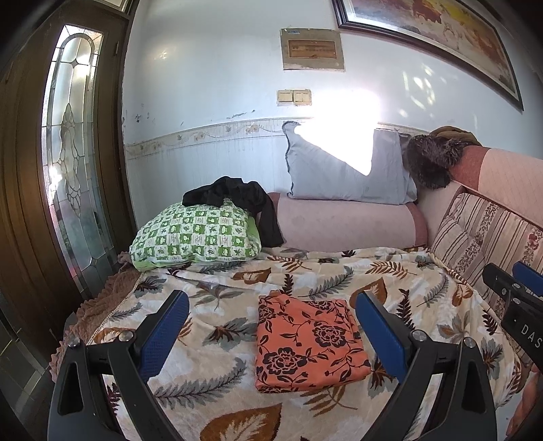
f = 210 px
- How far away from the viewer does the orange floral garment @ column 311, row 343 sit? Answer in centimeters. Tell me briefly.
- Roughly 39.1cm.
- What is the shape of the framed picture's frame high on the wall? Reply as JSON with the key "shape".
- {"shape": "rectangular"}
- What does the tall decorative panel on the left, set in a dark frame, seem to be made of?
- It seems to be made of leaded glass.
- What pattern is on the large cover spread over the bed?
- Leaves and fern fronds
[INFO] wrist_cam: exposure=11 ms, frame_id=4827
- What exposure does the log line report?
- 11 ms
